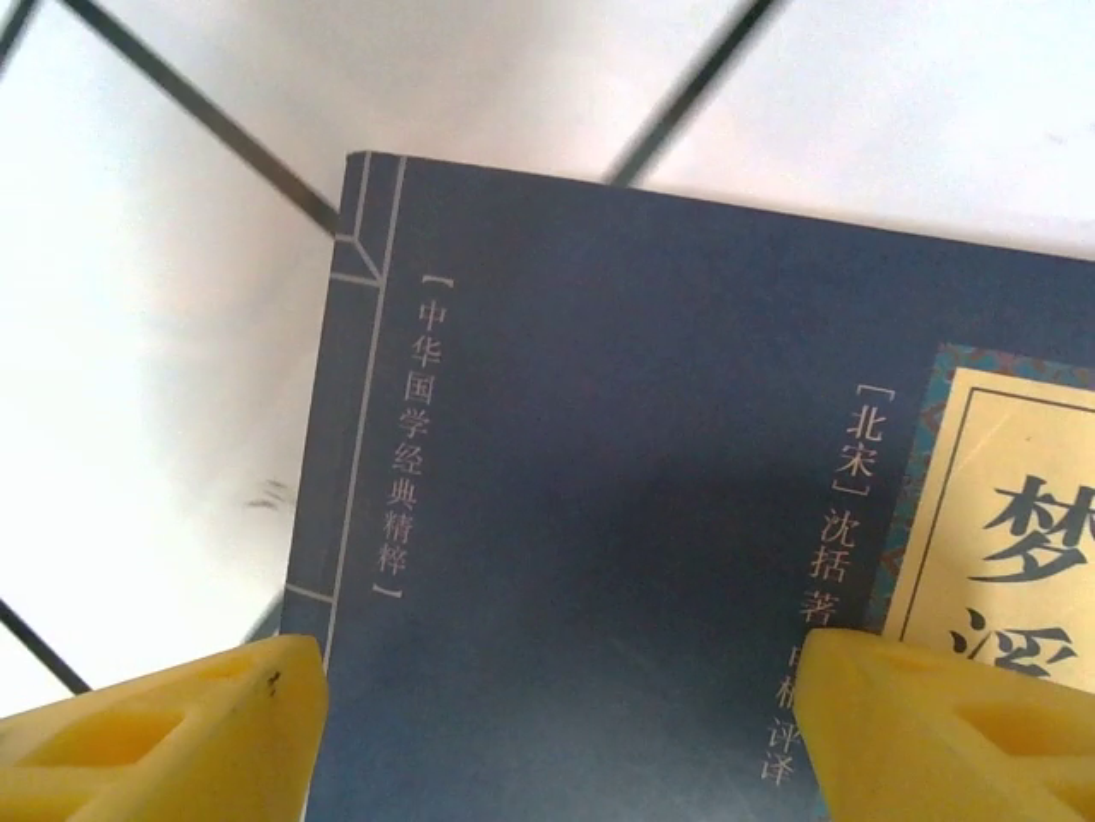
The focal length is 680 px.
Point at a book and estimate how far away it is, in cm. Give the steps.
Pixel: (625, 428)
Edges: (302, 479), (1048, 583)
Size in pixels = sqrt((1048 - 302)^2 + (583 - 479)^2) = 753 px
Physical size ≈ 10.7 cm
Distance from the camera = focal length * physical size / size in pixels = 680 * 10.7 / 753 = 9.7 cm
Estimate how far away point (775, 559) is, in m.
0.094
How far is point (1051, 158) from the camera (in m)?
0.087
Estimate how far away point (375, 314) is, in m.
0.102
